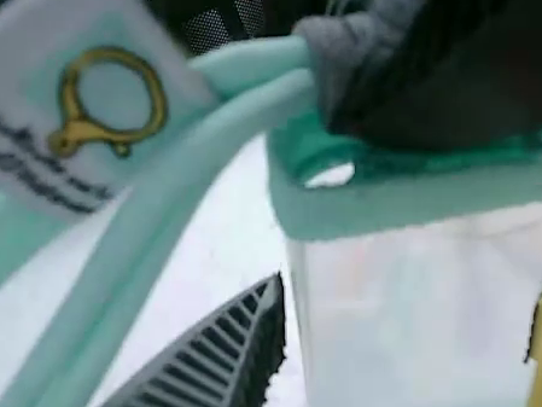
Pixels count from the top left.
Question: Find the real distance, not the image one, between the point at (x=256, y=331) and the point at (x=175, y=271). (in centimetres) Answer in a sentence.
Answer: The point at (x=256, y=331) and the point at (x=175, y=271) are 31.4 centimeters apart.

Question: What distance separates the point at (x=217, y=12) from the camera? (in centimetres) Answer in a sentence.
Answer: The z-distance from the camera to the point at (x=217, y=12) is 63.0 centimeters.

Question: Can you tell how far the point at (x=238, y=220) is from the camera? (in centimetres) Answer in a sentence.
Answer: Along the camera's viewing axis, the point at (x=238, y=220) is 43.4 centimeters out.

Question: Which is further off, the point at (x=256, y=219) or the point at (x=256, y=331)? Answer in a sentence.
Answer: Of the point at (x=256, y=219) and the point at (x=256, y=331), the one sitting further away is the point at (x=256, y=219).

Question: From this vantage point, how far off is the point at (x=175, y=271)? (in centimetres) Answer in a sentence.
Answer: From the lens, the point at (x=175, y=271) is about 41.7 centimeters away.

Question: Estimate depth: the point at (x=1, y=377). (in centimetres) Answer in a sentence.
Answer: The z-distance from the camera to the point at (x=1, y=377) is 39.9 centimeters.

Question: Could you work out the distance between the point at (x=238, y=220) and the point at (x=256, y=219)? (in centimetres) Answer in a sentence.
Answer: The Euclidean distance from the point at (x=238, y=220) to the point at (x=256, y=219) measures 1.6 centimeters.

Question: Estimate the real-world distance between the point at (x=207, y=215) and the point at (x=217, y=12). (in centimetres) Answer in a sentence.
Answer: A string stretched from the point at (x=207, y=215) to the point at (x=217, y=12) would measure 29.1 centimeters.

